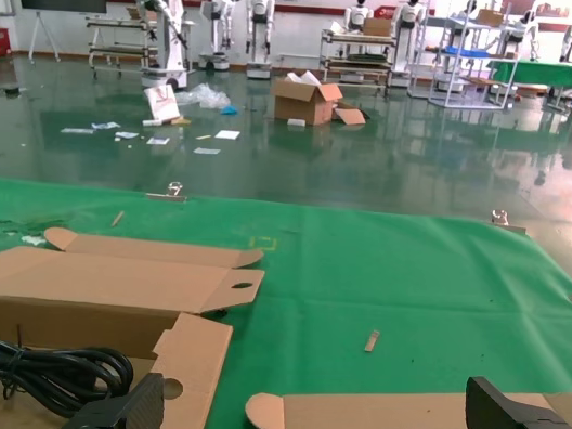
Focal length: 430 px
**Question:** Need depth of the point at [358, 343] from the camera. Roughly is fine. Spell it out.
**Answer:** Forty-five centimetres

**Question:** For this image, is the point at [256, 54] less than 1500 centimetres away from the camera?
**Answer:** Yes

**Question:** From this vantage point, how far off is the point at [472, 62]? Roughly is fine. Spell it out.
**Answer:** Five hundred thirty-three centimetres

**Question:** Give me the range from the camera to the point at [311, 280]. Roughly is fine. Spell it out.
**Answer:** Fifty-five centimetres

